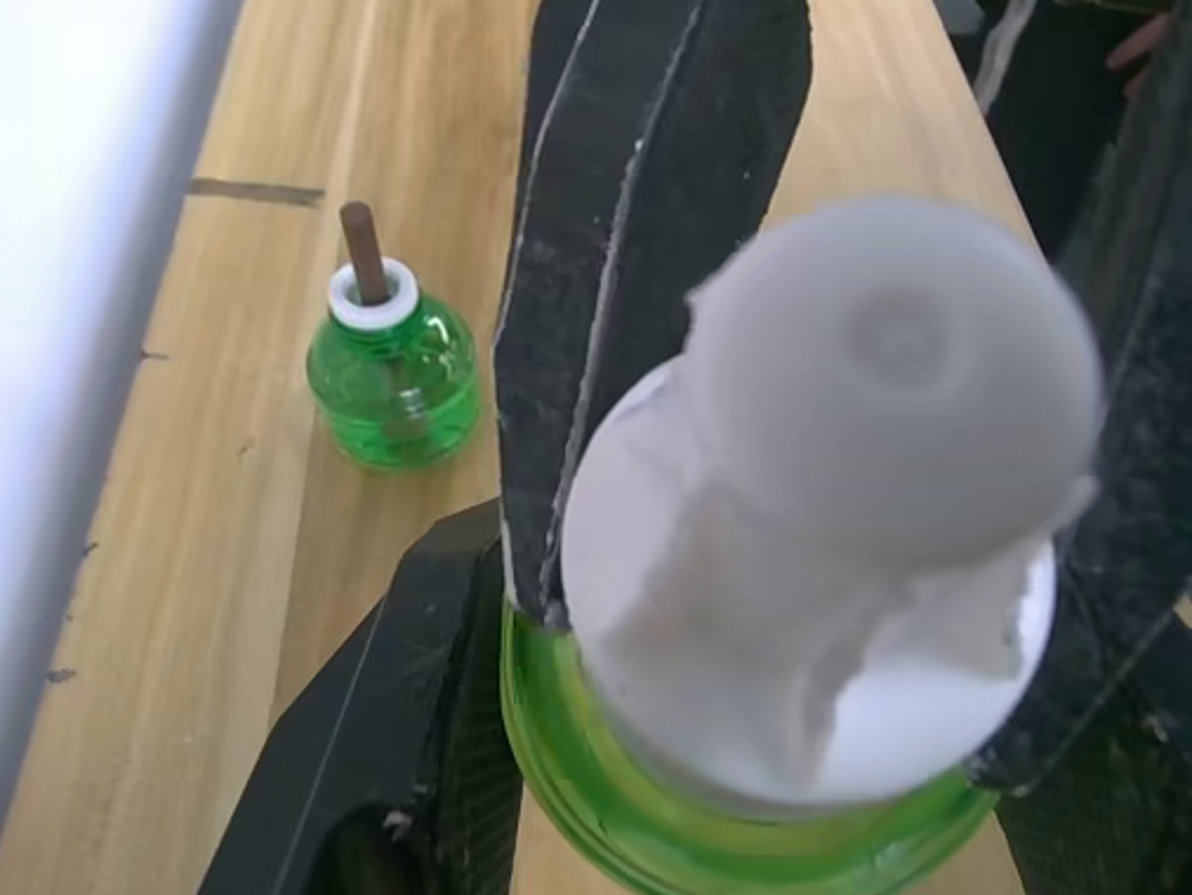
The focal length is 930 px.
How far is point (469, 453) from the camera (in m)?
0.262
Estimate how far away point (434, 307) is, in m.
0.247
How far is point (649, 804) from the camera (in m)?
0.066
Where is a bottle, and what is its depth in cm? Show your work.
Pixel: (394, 382)
Opposite edges: (318, 399), (435, 300)
Span in pixels = sqrt((435 - 318)**2 + (399 - 300)**2) = 153 px
True span ~ 4.0 cm
Depth = focal length * true span / span in pixels = 930 * 4.0 / 153 = 24.3 cm
